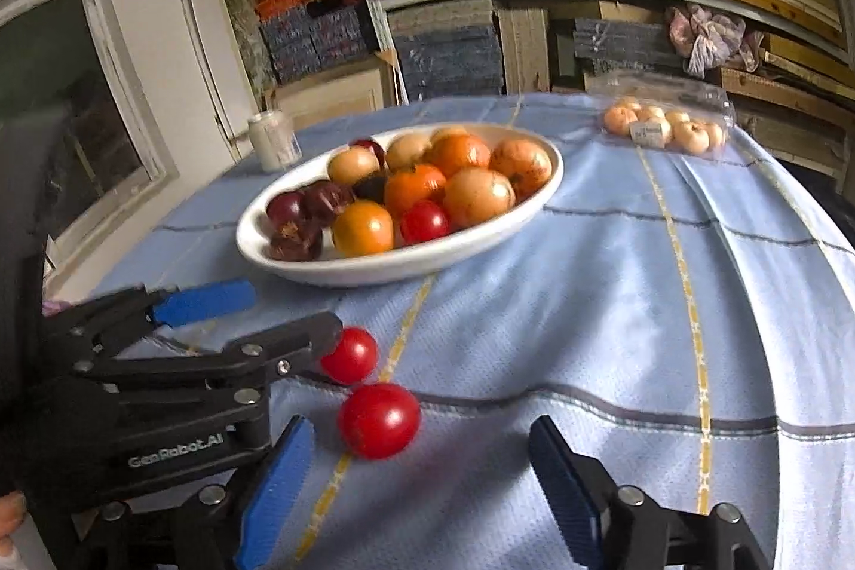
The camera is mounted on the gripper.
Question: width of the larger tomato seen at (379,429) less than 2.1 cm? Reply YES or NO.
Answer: NO

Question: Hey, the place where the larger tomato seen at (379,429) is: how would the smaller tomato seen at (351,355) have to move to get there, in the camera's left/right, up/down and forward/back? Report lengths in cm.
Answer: 1.5 right, 2.5 down and 3.0 back

